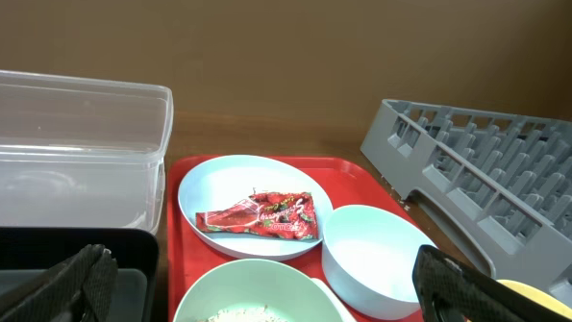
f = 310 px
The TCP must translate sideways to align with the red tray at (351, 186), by 0.13 metres to the right.
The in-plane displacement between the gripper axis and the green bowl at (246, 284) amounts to 0.01 metres to the left and 0.14 metres down.
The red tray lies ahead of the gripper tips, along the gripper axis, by 0.32 metres.
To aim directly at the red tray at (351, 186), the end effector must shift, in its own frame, down.
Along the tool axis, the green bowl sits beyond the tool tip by 0.11 metres.
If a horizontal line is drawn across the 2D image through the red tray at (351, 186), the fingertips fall below it.
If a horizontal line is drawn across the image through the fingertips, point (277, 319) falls below it.
